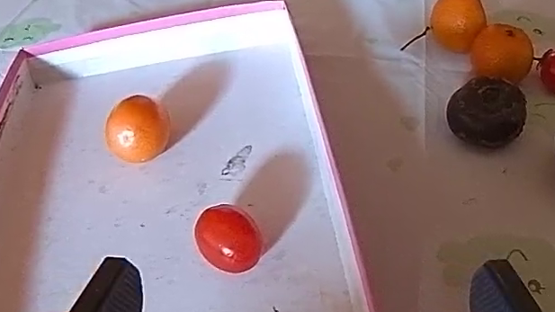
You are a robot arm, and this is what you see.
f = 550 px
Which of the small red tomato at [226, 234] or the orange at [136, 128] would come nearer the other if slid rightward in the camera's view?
the orange

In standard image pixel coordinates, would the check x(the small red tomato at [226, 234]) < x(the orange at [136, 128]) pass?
no

